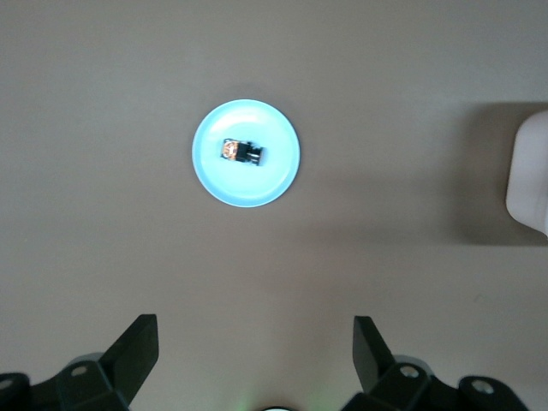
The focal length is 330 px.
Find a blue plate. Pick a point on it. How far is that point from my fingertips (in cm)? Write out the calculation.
Where the fingertips would meet: pixel (255, 334), depth: about 16.4 cm
Blue plate: pixel (242, 184), depth: about 59.8 cm
Forward = object depth - fingertip depth = 59.8 - 16.4 = 43.4 cm
Right of the fingertips: about -5.1 cm
Down from the fingertips: about -10.7 cm
Distance = sqrt(forward^2 + right^2 + down^2) = sqrt(43.4^2 + (-5.1)^2 + (-10.7)^2) = 45.0 cm
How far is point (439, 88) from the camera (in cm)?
56.0
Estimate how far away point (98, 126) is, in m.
0.588
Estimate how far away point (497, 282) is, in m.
0.630
